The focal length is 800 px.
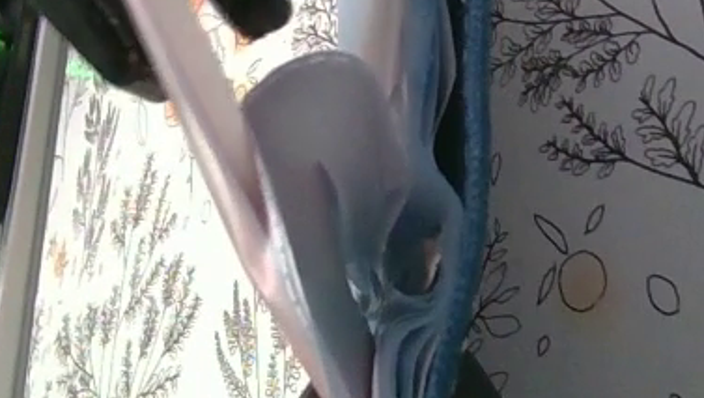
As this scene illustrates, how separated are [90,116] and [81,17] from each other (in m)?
0.273

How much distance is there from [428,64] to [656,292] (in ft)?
0.182

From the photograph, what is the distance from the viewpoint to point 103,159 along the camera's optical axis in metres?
0.305

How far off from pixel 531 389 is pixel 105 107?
23.8 cm

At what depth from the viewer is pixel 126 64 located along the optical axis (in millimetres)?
75

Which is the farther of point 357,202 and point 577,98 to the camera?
point 577,98

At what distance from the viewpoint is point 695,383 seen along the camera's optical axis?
4.07 inches

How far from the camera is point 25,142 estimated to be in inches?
15.24

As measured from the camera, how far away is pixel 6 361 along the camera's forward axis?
1.095 feet

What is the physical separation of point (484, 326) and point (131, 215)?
0.541 ft

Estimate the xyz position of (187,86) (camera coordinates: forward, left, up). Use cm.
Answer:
(6.7, 1.4, 0.9)

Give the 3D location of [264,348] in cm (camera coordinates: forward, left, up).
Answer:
(18.7, 1.9, -3.3)

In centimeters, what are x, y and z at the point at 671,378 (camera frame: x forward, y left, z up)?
(10.6, -4.2, -2.3)

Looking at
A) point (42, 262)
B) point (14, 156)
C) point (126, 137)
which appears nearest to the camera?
point (126, 137)

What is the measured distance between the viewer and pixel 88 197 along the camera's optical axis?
30.8 centimetres

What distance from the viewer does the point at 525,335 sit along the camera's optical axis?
0.417 ft

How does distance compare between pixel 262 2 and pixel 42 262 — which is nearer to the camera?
pixel 262 2

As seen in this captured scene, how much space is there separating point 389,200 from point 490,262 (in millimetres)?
67

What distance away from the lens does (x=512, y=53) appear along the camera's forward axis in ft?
0.466

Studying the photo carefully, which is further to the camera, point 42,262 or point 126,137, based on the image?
point 42,262

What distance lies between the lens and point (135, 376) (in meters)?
0.237

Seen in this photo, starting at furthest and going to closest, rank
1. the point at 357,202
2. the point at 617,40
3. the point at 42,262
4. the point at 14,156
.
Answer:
the point at 14,156, the point at 42,262, the point at 617,40, the point at 357,202

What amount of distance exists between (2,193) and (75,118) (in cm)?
7.0
